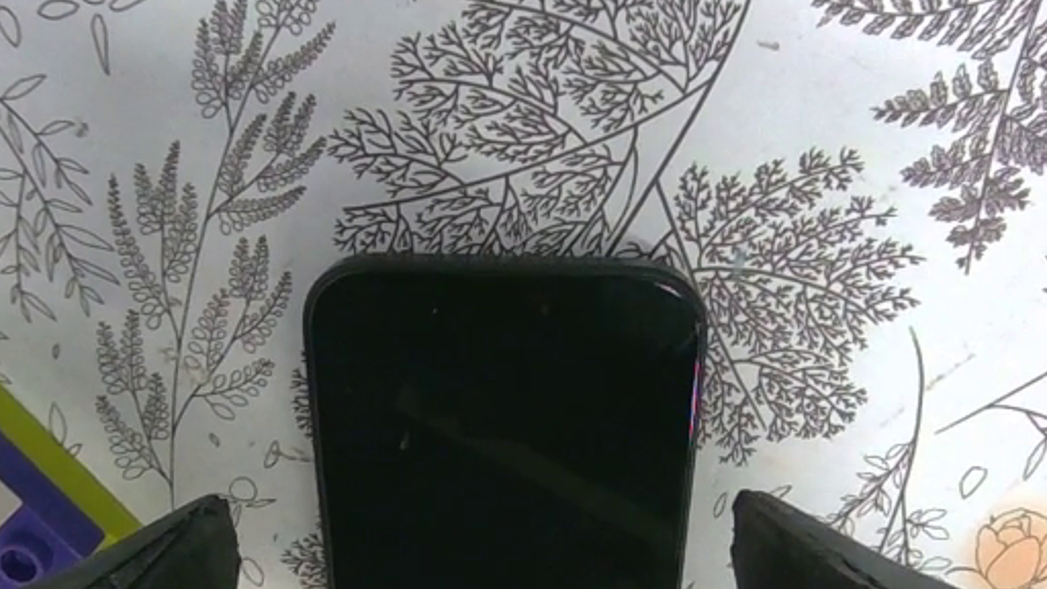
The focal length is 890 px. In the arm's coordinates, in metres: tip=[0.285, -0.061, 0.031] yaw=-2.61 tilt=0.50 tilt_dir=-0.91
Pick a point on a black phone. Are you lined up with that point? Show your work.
Black phone: pixel (502, 371)
Where the gripper would land: (492, 465)
Error right in the picture: about 0.001 m
Error up in the picture: about 0.019 m
Picture right, in the arm's axes = (cos(yaw), sin(yaw)) = (cos(-2.61), sin(-2.61)) = (-0.862, -0.507)
Picture up, in the arm's axes = (-sin(yaw), cos(yaw)) = (0.507, -0.862)
Move = error right * picture right + error up * picture up = 0.001 * (-0.862, -0.507) + 0.019 * (0.507, -0.862) = (0.009, -0.017) m
New position = tip + move = (0.285, -0.061) + (0.009, -0.017) = (0.294, -0.078) m
Distance to move = sqrt(0.009^2 + (-0.017)^2) = 0.019 m
Lined up (within 0.02 m)? 0.019 < 0.02, so yes
